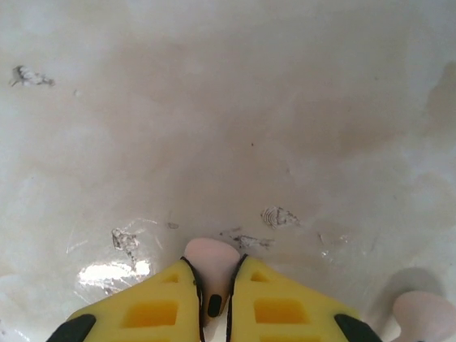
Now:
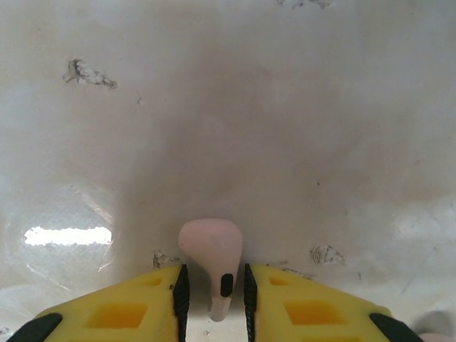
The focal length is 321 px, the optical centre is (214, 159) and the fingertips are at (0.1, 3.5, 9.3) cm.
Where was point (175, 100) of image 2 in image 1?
[105, 86]
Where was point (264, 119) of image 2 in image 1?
[186, 90]
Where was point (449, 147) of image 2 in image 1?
[378, 88]
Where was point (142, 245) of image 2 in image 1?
[101, 226]
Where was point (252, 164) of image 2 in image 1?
[185, 134]
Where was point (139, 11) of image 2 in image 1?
[62, 15]
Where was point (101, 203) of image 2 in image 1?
[58, 189]
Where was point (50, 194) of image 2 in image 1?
[17, 187]
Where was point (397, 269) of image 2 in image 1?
[359, 225]
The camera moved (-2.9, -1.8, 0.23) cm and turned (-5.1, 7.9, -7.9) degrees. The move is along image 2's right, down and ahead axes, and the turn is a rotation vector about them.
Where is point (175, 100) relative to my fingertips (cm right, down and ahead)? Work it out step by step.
Same point in image 1: (105, 86)
Lens distortion: small
Without the rotation = (105, 86) rotated by (5.1, -7.9, 7.9) degrees = (64, 31)
Parallax in x = 64 - 175 = -111 px
Pixels from centre = 64 - 214 = -150 px
Depth = (focal length × move right - pixels from centre × move ahead) / parallax = (321 × (-2.9) - (-150) × 0.23) / (-111) = (-930.9 - (-34.5)) / (-111) = -896.4 / (-111) = 8.1 cm
Right of the camera = (x - centre x) × depth / focal length = (175 - 214) × 8.1 / 321 = -1.0 cm
Down from the camera = (y - centre y) × depth / focal length = (100 - 159) × 8.1 / 321 = -1.5 cm
Offset = (right, down, depth) - fingertips = (-1.0, -1.5, 8.1) - (0.1, 3.5, 9.3) = (-1.1, -5.0, -1.2) cm
If I closed now, would that point be between the fingertips? no
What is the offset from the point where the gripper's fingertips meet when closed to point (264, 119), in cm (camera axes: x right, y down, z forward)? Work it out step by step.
Same point in image 1: (186, 90)
Lens distortion: small
Without the rotation = (186, 90) rotated by (5.1, -7.9, 7.9) degrees = (152, 51)
Parallax in x = 152 - 264 = -112 px
Pixels from centre = 152 - 214 = -62 px
Depth = (focal length × move right - pixels from centre × move ahead) / parallax = (321 × (-2.9) - (-62) × 0.23) / (-112) = (-930.9 - (-14.26)) / (-112) = -916.64 / (-112) = 8.2 cm
Right of the camera = (x - centre x) × depth / focal length = (264 - 214) × 8.2 / 321 = 1.3 cm
Down from the camera = (y - centre y) × depth / focal length = (119 - 159) × 8.2 / 321 = -1.0 cm
Offset = (right, down, depth) - fingertips = (1.3, -1.0, 8.2) - (0.1, 3.5, 9.3) = (1.2, -4.5, -1.1) cm
If I closed now, would that point be between the fingertips? no
